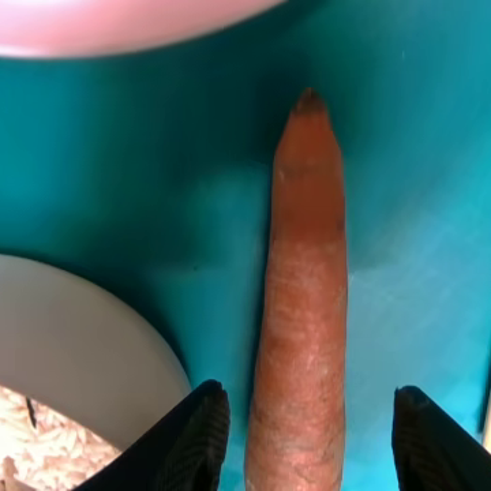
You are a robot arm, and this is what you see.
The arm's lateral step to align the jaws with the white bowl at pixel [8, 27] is 50mm left.
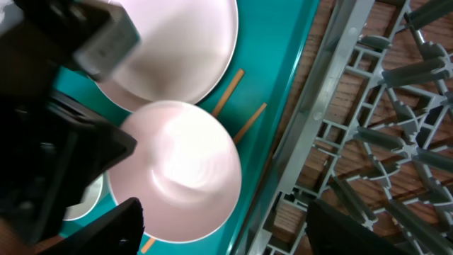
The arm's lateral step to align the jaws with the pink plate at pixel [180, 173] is 47mm left.
